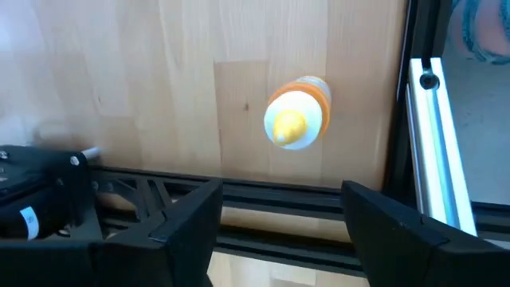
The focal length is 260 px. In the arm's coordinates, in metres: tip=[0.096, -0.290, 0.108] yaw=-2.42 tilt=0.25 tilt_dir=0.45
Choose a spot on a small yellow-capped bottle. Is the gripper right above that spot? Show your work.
Small yellow-capped bottle: at (294, 123)
Where the gripper would land: (302, 130)
Gap right in the image ≈ 0.003 m
Gap up in the image ≈ 0.026 m
Image right, in the arm's axes = (cos(yaw), sin(yaw)) = (cos(-2.42), sin(-2.42)) = (-0.751, -0.661)
Image up, in the arm's axes = (-sin(yaw), cos(yaw)) = (0.661, -0.751)
Move = gap right × image right + gap up × image up = 0.003 × (-0.751, -0.661) + 0.026 × (0.661, -0.751) = (0.015, -0.022) m
Goal = tip + move = (0.096, -0.290) + (0.015, -0.022) = (0.111, -0.312) m
Distance to move = √(0.015² + (-0.022)²) = 0.027 m
Lined up (within 0.02 m)? 0.027 ≥ 0.02, so no
